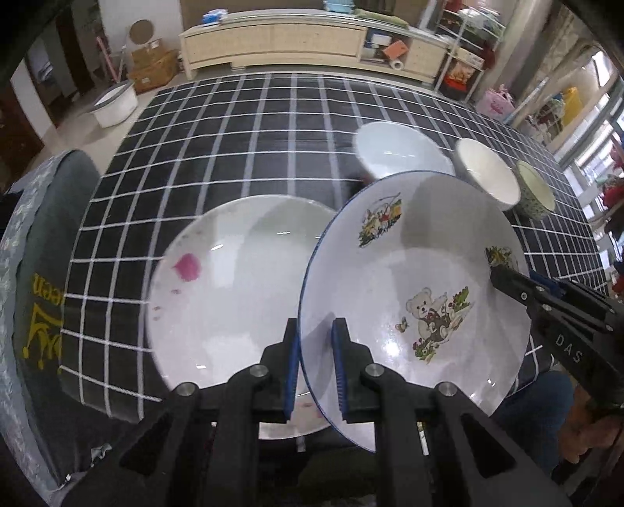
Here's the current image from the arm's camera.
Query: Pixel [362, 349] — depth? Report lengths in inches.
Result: About 3.6 inches.
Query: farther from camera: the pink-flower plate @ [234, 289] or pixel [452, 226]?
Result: The pink-flower plate @ [234, 289].
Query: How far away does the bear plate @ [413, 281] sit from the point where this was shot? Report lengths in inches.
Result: About 5.7 inches.
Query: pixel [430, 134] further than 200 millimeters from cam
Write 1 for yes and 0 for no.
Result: 1
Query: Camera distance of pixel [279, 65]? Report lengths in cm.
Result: About 115.5 centimeters.
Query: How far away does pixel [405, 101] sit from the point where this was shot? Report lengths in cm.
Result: About 36.2 centimeters.
